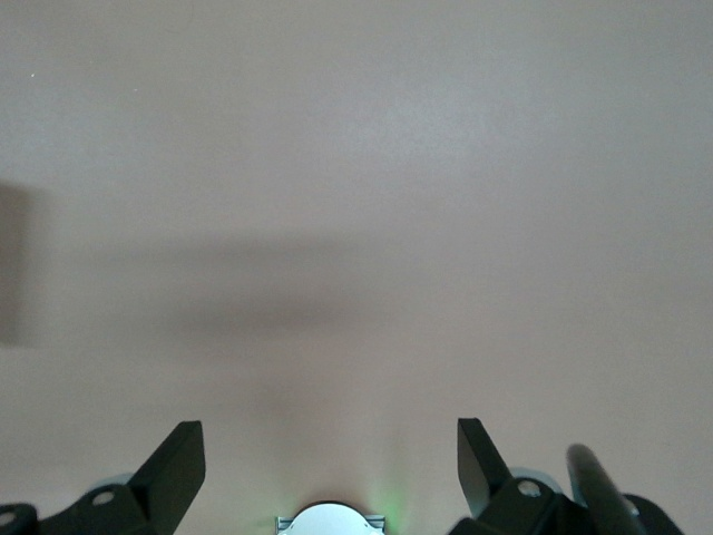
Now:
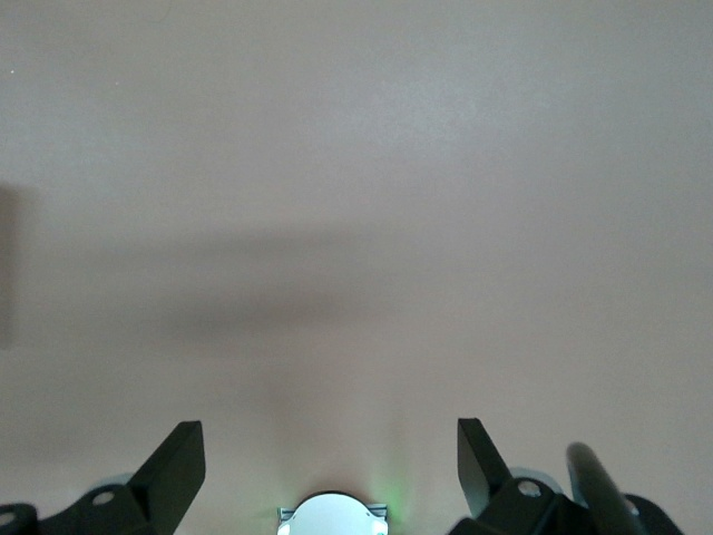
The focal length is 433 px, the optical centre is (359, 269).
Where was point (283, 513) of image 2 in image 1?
[280, 522]
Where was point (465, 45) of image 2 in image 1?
[476, 65]
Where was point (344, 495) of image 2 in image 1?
[343, 505]
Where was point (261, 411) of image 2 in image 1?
[263, 418]
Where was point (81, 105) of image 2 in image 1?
[99, 110]
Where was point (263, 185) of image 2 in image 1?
[275, 194]
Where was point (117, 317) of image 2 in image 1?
[123, 319]
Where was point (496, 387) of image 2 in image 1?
[497, 400]
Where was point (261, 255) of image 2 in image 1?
[269, 263]
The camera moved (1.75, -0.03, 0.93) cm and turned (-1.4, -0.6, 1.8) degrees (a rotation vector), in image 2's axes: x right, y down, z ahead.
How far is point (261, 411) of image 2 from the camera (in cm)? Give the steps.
Match in image 1: (263, 418)
Lens distortion: small
With the camera's turn undone = (263, 418) rotated by (1.4, 0.6, -1.8) degrees = (273, 409)
Disparity in x = 273 - 261 = 12 px
Pixels from centre = 273 - 359 = -86 px
Depth = (focal length * move right - pixels from centre * move ahead) / disparity = (433 * 1.75 - (-86) * 0.93) / 12 = (757.75 - (-79.98)) / 12 = 837.73 / 12 = 69.8 cm
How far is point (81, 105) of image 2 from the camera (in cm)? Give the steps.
Match in image 1: (99, 110)
Lens distortion: small
With the camera's turn undone = (99, 110) rotated by (1.4, 0.6, -1.8) degrees = (98, 107)
Disparity in x = 98 - 81 = 17 px
Pixels from centre = 98 - 359 = -261 px
Depth = (focal length * move right - pixels from centre * move ahead) / disparity = (433 * 1.75 - (-261) * 0.93) / 17 = (757.75 - (-242.73)) / 17 = 1000.48 / 17 = 58.9 cm
